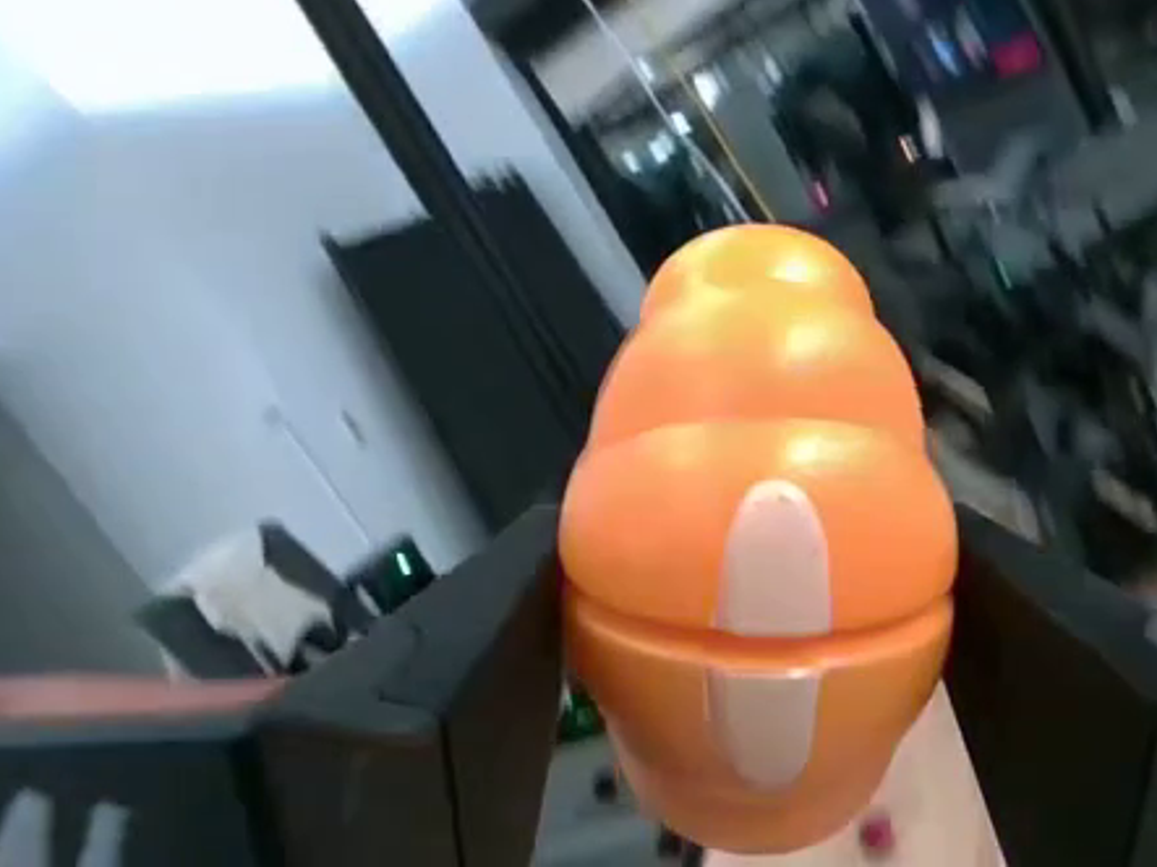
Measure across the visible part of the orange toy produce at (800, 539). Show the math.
Actual size ≈ 4.1 cm
Endpoints: (560, 539), (954, 539)
Apparent size = 954 - 560 = 394 px
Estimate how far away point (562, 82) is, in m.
3.790
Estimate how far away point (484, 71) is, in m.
3.688
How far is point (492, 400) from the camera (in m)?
3.281
